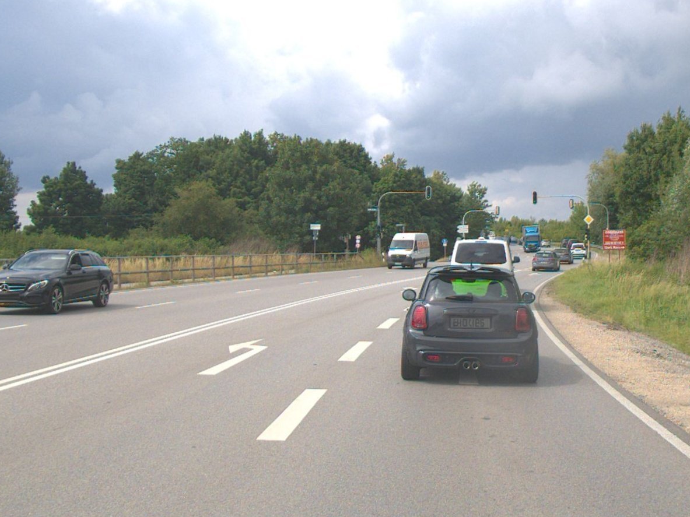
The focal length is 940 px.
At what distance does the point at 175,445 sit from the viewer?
25.6 ft

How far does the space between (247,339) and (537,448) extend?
990cm

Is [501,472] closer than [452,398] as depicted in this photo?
Yes

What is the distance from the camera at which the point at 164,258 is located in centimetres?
5077

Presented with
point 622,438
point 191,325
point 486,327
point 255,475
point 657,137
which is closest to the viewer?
point 255,475

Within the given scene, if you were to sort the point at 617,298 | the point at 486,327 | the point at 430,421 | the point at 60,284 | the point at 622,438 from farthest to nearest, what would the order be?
the point at 617,298 > the point at 60,284 > the point at 486,327 > the point at 430,421 > the point at 622,438

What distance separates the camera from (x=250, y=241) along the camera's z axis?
71.9 m

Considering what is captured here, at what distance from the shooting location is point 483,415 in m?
9.30

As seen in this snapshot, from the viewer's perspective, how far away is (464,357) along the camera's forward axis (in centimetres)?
1109

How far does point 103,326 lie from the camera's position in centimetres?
1965

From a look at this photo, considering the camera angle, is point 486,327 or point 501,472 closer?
point 501,472

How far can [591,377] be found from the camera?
1215 cm

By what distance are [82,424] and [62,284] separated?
15.9 m

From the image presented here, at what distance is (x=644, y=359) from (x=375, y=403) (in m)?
6.49

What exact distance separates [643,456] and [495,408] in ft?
7.97

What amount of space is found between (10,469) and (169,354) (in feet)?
25.1

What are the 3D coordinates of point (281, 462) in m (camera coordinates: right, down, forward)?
(-0.47, 1.46, 7.11)

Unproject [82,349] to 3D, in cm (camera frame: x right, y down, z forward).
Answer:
(-412, 137, 1523)

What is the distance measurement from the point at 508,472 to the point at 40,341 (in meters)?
11.6

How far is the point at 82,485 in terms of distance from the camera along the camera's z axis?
21.0 ft

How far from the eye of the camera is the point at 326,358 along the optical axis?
1423 cm

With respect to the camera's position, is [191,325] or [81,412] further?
[191,325]

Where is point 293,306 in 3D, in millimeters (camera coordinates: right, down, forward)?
(-1465, 1320, 27108)
